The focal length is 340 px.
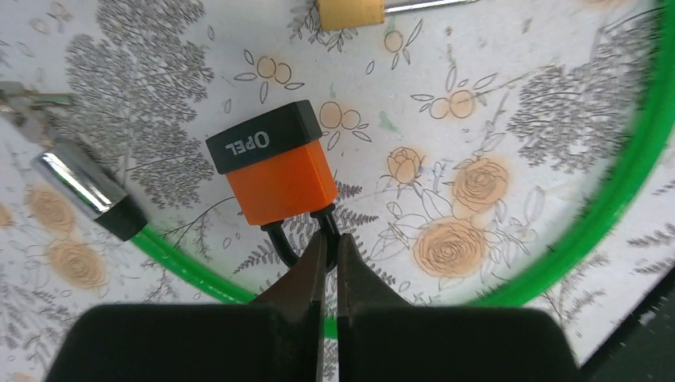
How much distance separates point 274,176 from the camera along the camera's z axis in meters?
0.13

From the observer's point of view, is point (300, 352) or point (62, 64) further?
point (62, 64)

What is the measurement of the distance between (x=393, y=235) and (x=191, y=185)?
0.379 ft

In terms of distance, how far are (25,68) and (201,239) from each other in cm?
12.2

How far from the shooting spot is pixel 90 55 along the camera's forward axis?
0.16 m

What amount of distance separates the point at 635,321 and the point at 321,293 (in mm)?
220

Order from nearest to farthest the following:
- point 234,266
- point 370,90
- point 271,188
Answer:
point 271,188
point 370,90
point 234,266

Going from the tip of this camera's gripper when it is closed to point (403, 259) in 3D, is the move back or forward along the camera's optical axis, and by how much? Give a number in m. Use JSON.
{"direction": "forward", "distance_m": 0.047}

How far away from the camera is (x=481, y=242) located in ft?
0.61

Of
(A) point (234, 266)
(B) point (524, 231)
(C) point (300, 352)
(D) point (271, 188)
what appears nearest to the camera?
(C) point (300, 352)

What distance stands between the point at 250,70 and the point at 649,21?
0.17 meters

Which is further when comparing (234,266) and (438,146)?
(234,266)

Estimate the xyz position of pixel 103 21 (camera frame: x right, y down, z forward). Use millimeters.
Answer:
(-109, -80, 156)

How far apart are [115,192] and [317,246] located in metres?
0.13

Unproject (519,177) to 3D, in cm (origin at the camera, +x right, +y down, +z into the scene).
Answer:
(8.9, -0.8, 16.9)

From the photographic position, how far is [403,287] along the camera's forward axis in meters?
0.21

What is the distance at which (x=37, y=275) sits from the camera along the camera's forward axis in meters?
0.23

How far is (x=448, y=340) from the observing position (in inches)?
1.27

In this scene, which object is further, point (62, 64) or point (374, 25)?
point (62, 64)

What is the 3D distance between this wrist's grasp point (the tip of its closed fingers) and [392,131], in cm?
5.9

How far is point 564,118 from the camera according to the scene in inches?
6.08

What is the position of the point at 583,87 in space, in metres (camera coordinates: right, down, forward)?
(0.107, -0.047, 0.148)

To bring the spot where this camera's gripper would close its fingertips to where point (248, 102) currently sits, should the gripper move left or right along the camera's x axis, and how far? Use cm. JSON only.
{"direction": "left", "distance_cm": 4.2}

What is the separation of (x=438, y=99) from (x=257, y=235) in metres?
0.12

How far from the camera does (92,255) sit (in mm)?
219

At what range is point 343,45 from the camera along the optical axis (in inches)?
5.93

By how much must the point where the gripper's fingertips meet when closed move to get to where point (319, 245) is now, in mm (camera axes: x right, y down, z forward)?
(-5, 0, -26)
